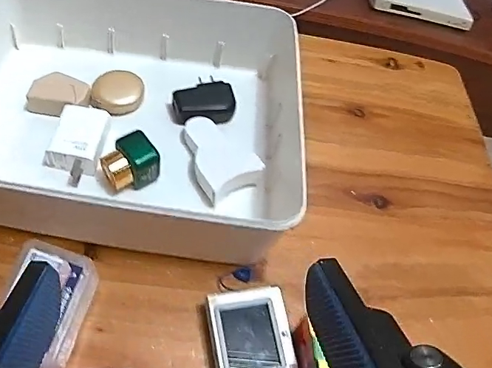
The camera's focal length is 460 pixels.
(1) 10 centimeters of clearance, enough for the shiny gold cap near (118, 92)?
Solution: yes
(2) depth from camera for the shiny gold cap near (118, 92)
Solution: 436 millimeters
